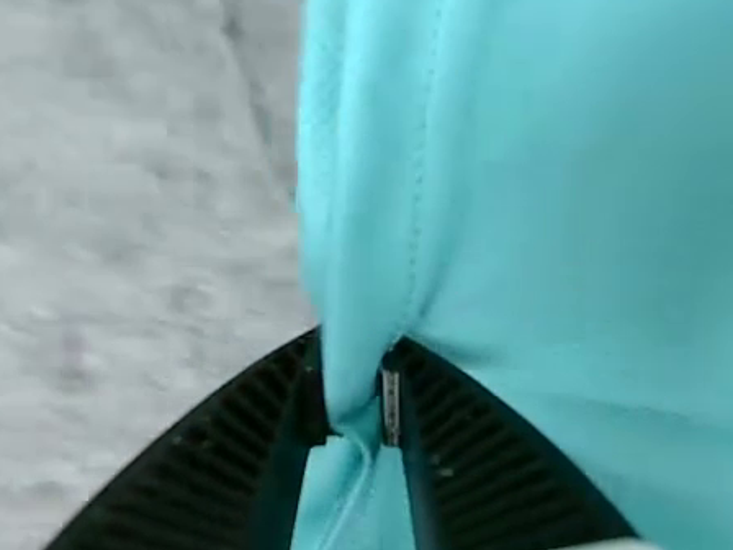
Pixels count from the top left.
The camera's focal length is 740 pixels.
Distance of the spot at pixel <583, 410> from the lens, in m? 0.141m
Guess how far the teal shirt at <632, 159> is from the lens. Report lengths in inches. 4.5in
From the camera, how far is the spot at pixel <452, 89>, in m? 0.110m
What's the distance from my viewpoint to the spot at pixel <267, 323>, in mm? 143mm
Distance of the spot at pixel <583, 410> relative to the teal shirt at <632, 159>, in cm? 5.1cm
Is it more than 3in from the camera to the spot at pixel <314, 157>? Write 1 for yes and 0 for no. 1
